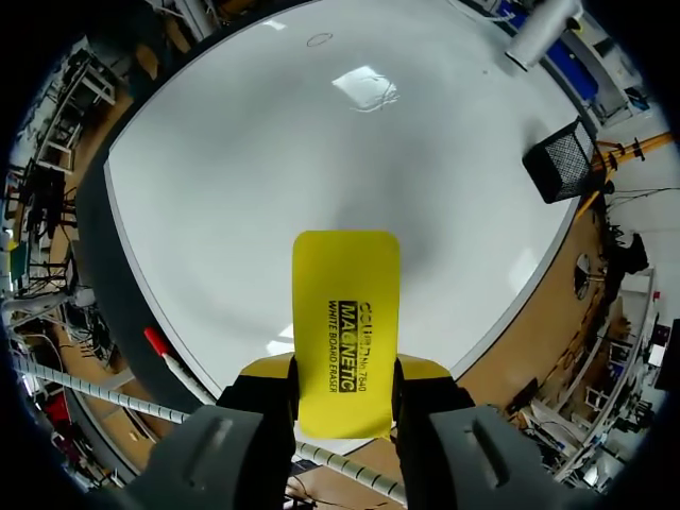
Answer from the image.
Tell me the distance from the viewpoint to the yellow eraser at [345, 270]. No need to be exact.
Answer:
~9 cm
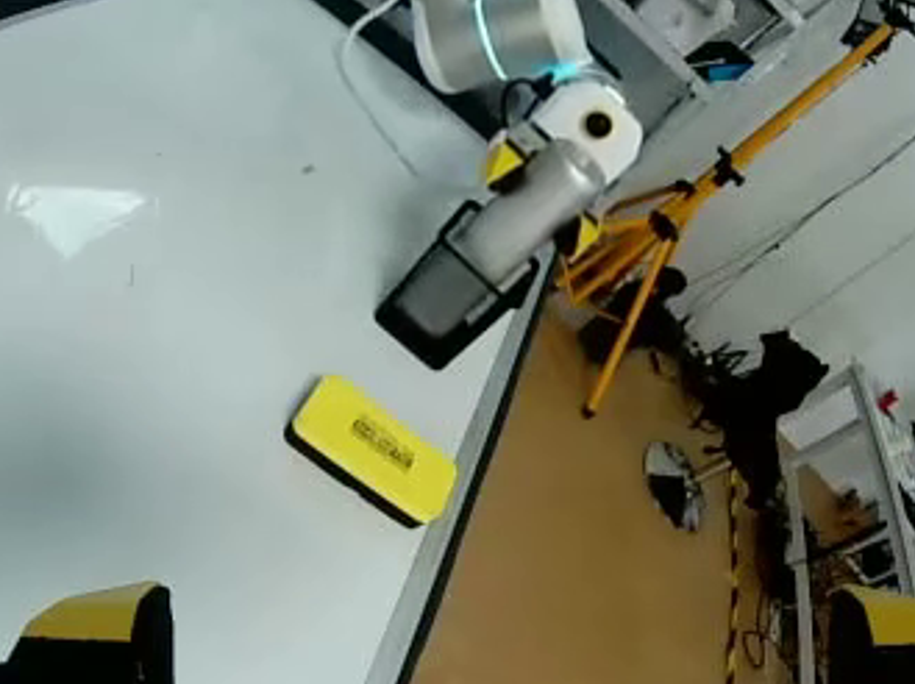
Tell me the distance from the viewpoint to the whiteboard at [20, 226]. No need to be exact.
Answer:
~28 cm
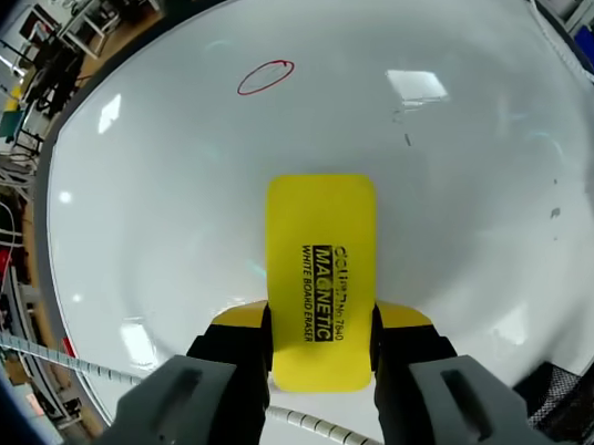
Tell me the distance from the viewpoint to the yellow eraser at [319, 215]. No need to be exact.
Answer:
~10 cm
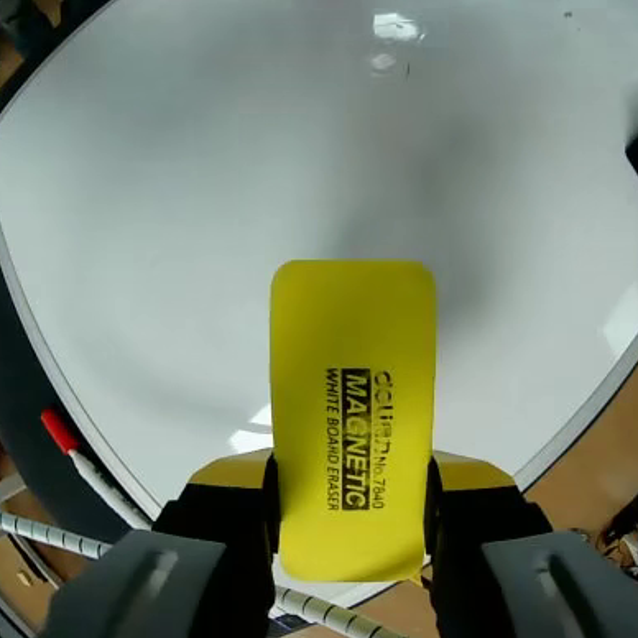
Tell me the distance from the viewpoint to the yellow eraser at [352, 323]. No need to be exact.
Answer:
~9 cm
